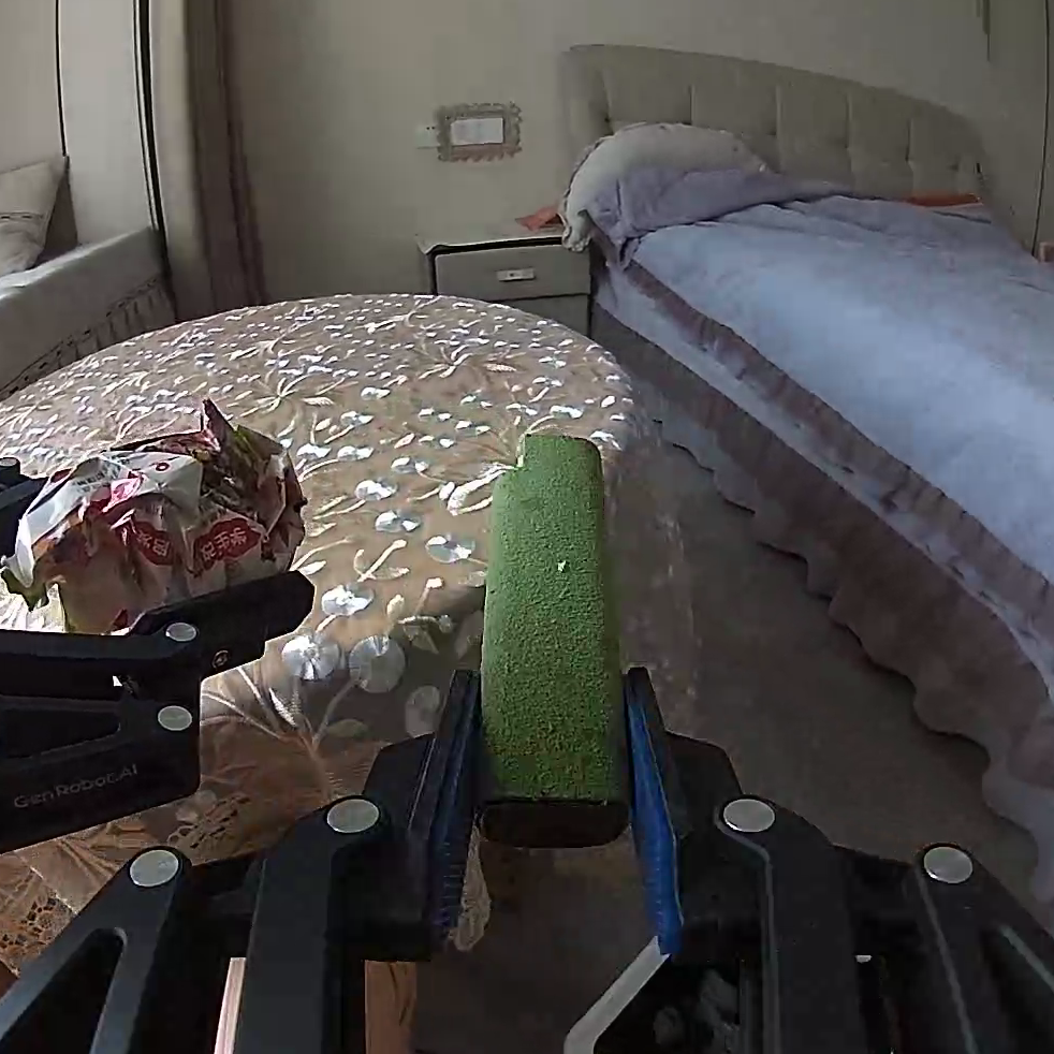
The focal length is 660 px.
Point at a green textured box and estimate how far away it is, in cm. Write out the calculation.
Location: (554, 624)
Opposite edges: (482, 641), (620, 639)
Size in the image = √((620 - 482)² + (641 - 639)²) = 138 px
Physical size ≈ 2.4 cm
Distance = focal length · physical size / size in the image = 660 · 2.4 / 138 = 11.5 cm
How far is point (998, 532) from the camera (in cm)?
63.0
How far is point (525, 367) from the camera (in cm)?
54.3
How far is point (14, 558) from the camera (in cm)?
12.5
